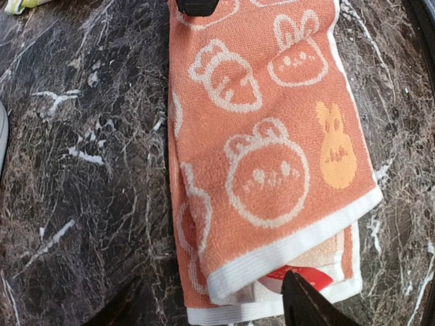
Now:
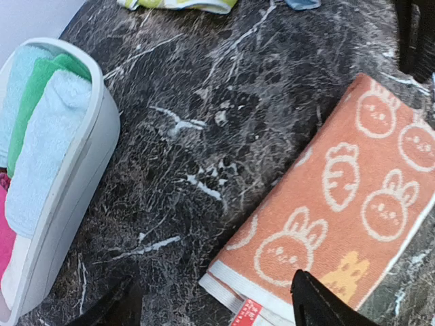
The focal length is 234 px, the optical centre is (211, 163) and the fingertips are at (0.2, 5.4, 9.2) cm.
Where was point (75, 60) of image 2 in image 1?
out of view
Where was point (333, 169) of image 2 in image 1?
[215, 83]
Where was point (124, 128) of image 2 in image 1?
[13, 123]
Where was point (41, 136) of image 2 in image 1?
out of view
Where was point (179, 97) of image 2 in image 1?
[55, 75]
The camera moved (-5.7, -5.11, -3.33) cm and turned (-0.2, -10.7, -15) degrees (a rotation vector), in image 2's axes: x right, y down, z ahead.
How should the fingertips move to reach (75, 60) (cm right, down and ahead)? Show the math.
Match in image 1: out of view, so can't triangulate
Depth ≈ 20.0 cm
Right of the camera ≈ -14.3 cm
Down from the camera ≈ -10.9 cm
From the fingertips = (right, down, depth) − fingertips = (-14.3, -10.9, 20.0) − (0.2, 5.4, 9.2) = (-14.5, -16.3, 10.8) cm
Between the fingers? no
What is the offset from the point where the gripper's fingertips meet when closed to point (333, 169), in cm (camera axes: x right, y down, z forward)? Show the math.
Match in image 1: (215, 83)
Lens distortion: large, but it mostly cancels out here
Without the rotation = (215, 83) rotated by (0.2, 10.7, 15) degrees = (280, 89)
Disparity in y = 89 − 169 = -80 px
Pixels from centre = 89 − 163 = -74 px
Depth = (focal length × move down − pixels from centre × move ahead) / disparity = (234 × (-5.11) − (-74) × (-3.33)) / (-80) = (-1195.74 − 246.42) / (-80) = -1442.16 / (-80) = 18.0 cm
Right of the camera ≈ 10.3 cm
Down from the camera ≈ 0.5 cm
From the fingertips = (right, down, depth) − fingertips = (10.3, 0.5, 18.0) − (0.2, 5.4, 9.2) = (10.1, -4.9, 8.8) cm
Between the fingers? no
